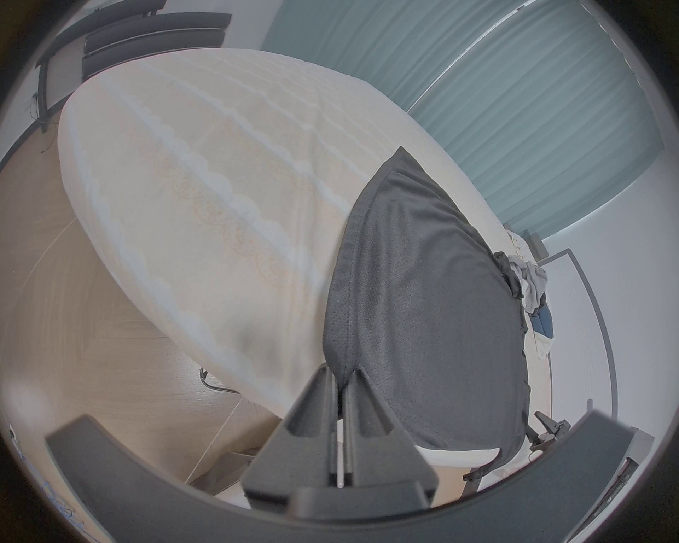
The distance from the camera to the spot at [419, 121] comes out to 103.5 cm.
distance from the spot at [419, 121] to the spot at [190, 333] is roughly 162.4 cm
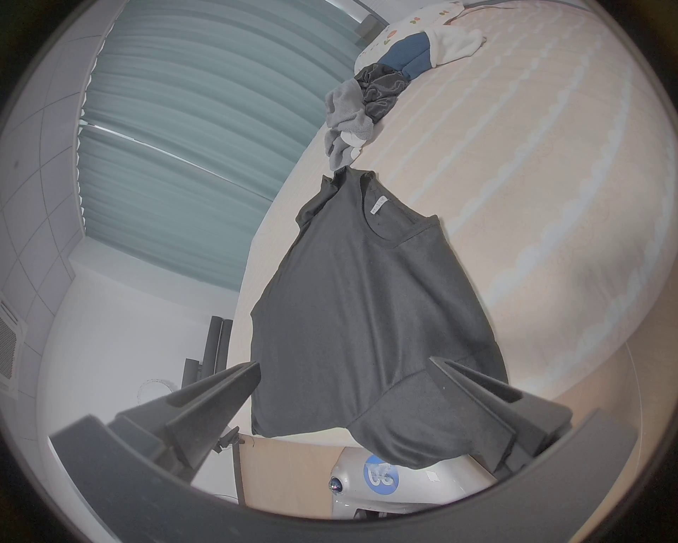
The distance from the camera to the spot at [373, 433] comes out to 15.2 cm.
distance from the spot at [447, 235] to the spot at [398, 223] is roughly 6.8 cm
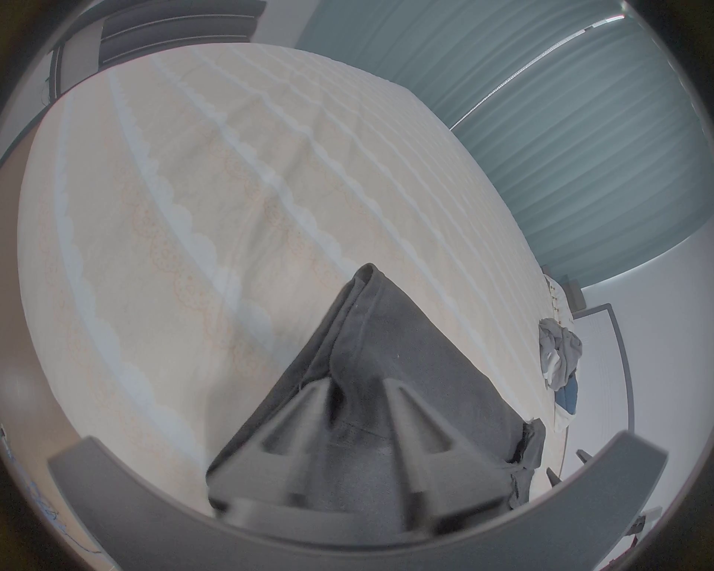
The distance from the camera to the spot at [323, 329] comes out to 12.3 cm.
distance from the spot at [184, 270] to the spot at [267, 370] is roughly 7.5 cm
